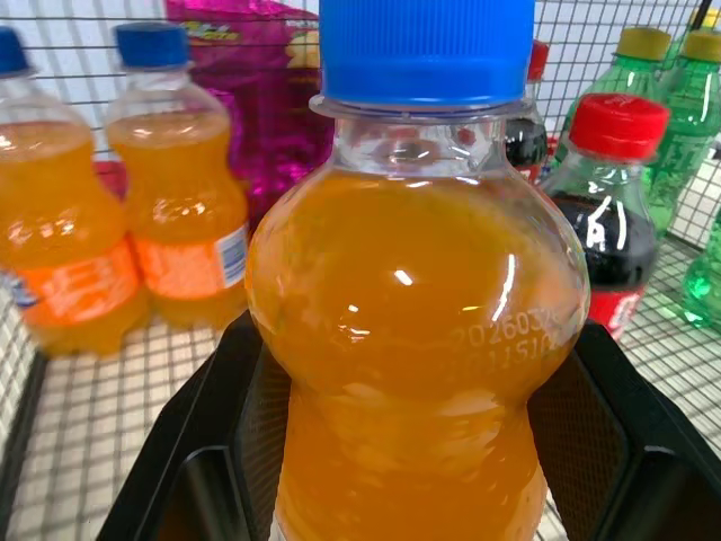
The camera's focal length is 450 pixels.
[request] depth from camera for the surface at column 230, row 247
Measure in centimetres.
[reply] About 25.7 cm.
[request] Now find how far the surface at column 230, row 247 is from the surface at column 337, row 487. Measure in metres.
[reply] Straight line: 0.196 m.
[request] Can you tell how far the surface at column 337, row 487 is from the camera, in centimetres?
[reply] Around 8.3 cm.
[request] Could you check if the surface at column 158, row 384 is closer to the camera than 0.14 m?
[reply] Nope.
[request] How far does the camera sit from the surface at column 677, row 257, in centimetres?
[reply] Around 39.2 cm.
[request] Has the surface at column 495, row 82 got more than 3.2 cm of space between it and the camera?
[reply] Yep.
